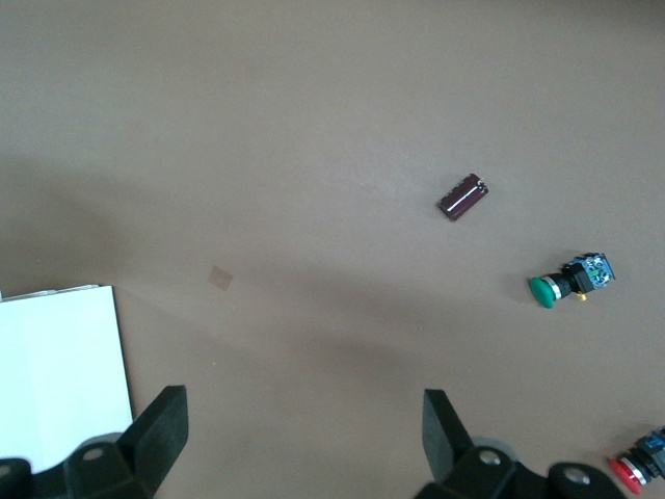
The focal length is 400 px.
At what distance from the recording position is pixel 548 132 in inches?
18.06

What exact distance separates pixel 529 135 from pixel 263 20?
353mm

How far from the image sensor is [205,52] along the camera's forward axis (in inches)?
20.25

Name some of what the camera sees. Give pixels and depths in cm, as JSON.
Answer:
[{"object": "red-capped button", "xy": [635, 471], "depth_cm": 44.4}]

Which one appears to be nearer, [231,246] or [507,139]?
[507,139]

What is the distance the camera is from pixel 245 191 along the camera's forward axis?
517mm

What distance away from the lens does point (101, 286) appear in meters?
0.55

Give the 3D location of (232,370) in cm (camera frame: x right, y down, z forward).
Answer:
(-13.7, 15.9, 53.5)

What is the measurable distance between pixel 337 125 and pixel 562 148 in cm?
26.4

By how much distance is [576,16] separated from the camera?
1.469 feet

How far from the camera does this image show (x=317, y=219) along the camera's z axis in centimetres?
50.5

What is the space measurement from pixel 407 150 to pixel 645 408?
0.41 metres

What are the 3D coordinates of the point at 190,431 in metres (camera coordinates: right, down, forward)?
(-0.199, 0.249, 0.551)

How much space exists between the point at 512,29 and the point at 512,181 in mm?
174

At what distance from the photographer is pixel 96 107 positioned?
0.54 m

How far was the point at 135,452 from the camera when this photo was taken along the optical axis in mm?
113

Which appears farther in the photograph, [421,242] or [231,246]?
[231,246]

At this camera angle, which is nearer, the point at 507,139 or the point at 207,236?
the point at 507,139
